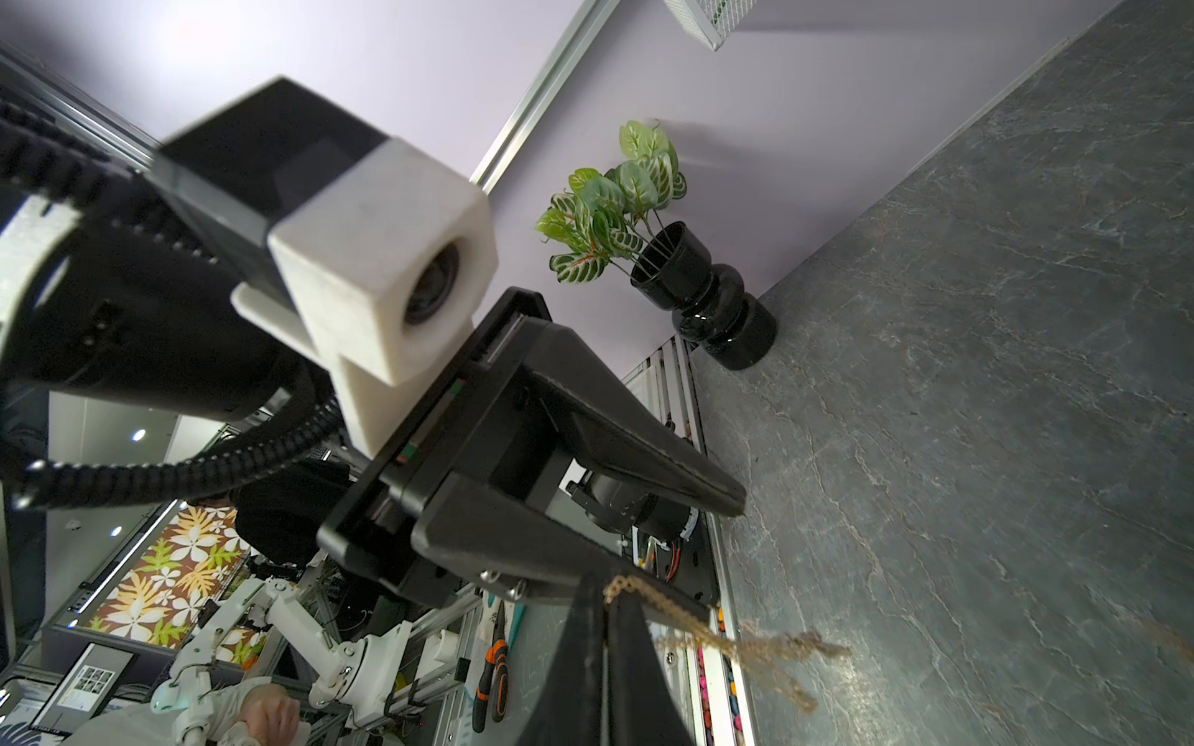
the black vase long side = 19.6 centimeters
